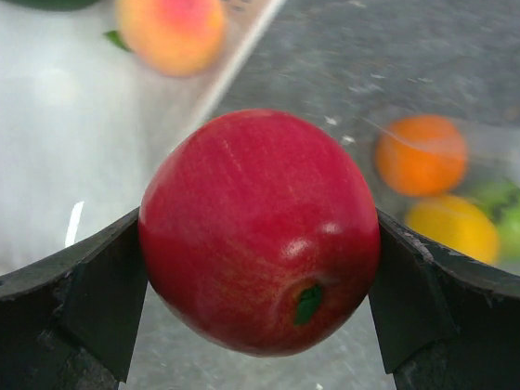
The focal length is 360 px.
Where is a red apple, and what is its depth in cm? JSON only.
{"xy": [259, 234], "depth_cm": 9.0}
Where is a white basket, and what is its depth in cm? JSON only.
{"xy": [69, 124], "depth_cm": 27.4}
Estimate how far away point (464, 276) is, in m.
0.077
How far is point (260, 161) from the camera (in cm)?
10.0
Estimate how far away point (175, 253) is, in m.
0.096
